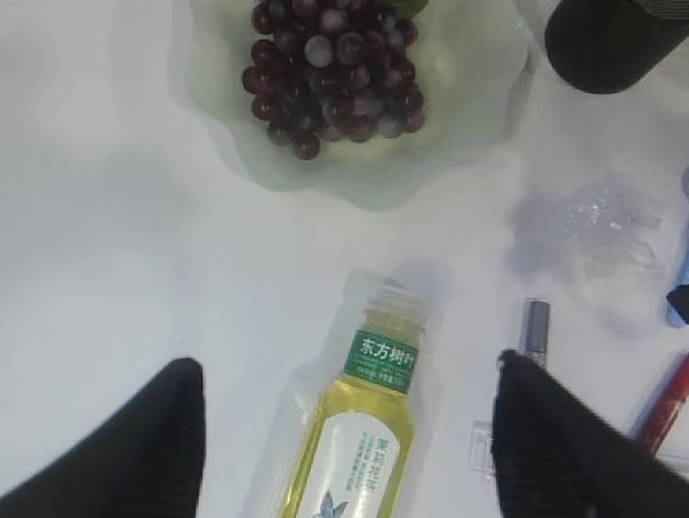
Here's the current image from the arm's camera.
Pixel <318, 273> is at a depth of 45 cm.
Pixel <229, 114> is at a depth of 42 cm.
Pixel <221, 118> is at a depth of 41 cm.
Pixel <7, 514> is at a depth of 7 cm.
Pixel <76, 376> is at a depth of 43 cm.
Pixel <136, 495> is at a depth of 9 cm.
